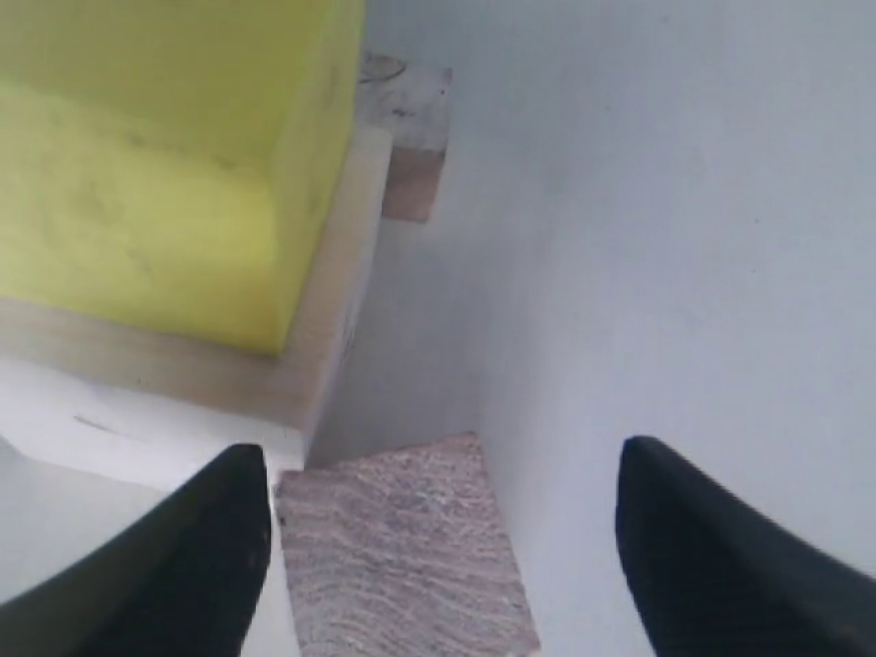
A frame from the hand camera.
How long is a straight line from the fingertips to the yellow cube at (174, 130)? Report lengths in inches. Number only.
2.9
